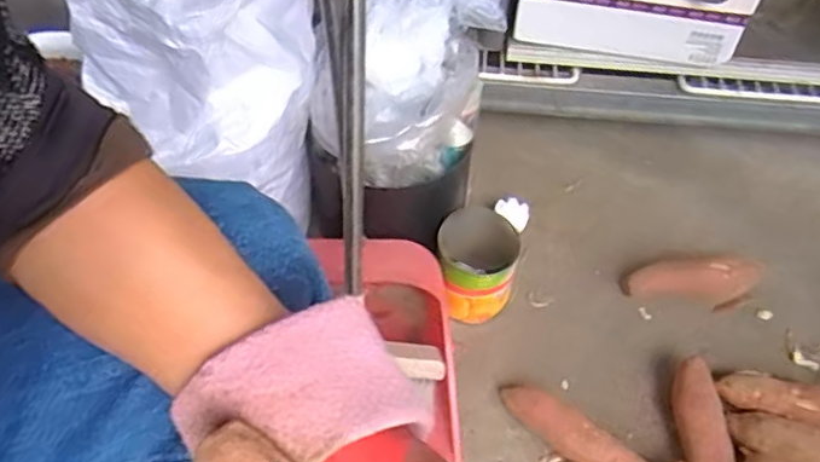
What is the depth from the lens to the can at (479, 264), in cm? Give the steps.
Edges: (477, 205), (477, 324)
Physical size across the view ≈ 15.1 cm
Apparent size = 324 - 205 = 119 px
Focal length ≈ 690 px
Depth = focal length × physical size / apparent size = 690 × 15.1 / 119 = 87.6 cm
